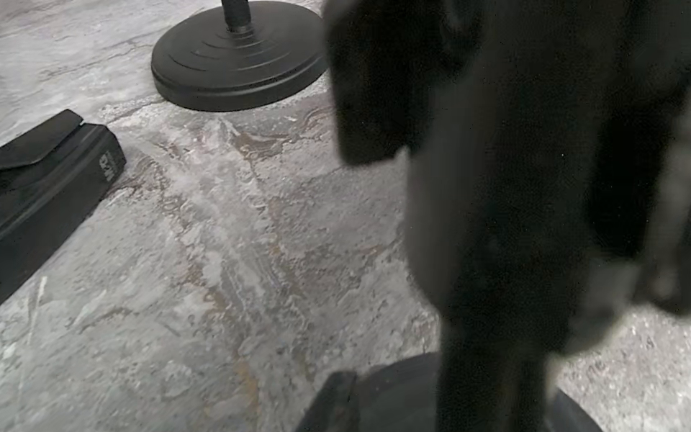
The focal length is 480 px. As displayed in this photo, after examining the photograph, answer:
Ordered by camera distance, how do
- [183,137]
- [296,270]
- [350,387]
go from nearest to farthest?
1. [350,387]
2. [296,270]
3. [183,137]

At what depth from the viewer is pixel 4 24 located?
1.325ft

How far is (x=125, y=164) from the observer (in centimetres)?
27.5

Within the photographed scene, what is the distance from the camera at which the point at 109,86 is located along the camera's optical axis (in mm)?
329

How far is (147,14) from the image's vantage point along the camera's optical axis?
1.288 ft

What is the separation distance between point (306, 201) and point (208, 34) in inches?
5.96

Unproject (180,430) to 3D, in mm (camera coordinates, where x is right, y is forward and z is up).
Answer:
(-50, 182, -62)

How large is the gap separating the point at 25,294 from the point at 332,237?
12.0 cm

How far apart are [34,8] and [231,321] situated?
1.160ft

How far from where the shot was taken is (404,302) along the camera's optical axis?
0.199 metres

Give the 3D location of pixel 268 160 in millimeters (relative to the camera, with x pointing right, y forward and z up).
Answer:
(-38, 264, 29)

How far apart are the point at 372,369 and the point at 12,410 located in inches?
4.63

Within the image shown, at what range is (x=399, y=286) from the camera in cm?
20.4

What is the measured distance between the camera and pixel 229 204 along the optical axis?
24.7cm

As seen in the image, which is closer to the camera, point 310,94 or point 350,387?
point 350,387

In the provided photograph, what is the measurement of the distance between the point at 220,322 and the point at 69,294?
65 millimetres

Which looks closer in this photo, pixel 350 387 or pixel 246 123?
pixel 350 387

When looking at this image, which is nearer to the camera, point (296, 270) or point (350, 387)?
point (350, 387)

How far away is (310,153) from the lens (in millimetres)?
264

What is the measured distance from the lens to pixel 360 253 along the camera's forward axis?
21.7 centimetres

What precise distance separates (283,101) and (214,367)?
153 millimetres

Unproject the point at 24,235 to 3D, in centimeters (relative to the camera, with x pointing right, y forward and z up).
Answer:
(-12.4, 22.5, -0.4)

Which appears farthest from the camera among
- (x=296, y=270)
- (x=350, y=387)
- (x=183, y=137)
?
(x=183, y=137)
